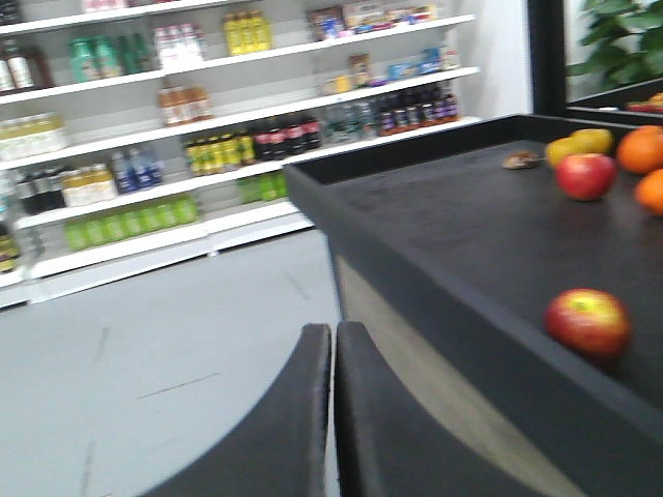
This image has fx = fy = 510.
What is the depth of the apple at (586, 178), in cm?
93.3
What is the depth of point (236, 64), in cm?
295.4
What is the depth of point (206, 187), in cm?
310.2
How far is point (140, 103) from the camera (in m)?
2.86
